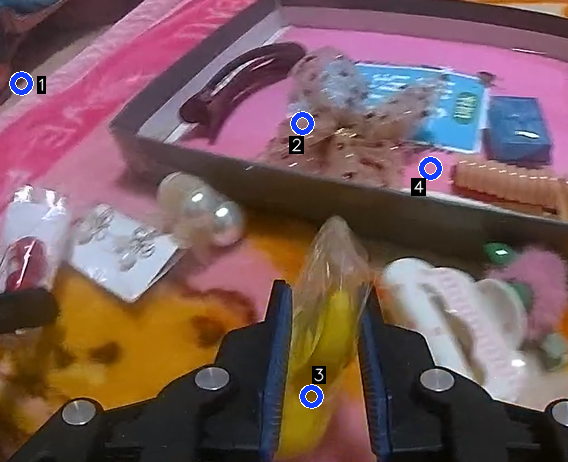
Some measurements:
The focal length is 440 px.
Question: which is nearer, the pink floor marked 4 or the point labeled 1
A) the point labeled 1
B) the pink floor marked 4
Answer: B

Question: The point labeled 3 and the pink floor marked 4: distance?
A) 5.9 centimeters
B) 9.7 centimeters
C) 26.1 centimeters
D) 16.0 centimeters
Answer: D

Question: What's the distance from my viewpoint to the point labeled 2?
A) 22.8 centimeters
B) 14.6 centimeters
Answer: A

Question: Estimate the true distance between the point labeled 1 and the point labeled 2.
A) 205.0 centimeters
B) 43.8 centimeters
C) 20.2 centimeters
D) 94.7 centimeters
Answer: B

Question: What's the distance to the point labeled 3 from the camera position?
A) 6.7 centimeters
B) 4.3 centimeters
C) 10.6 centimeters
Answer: C

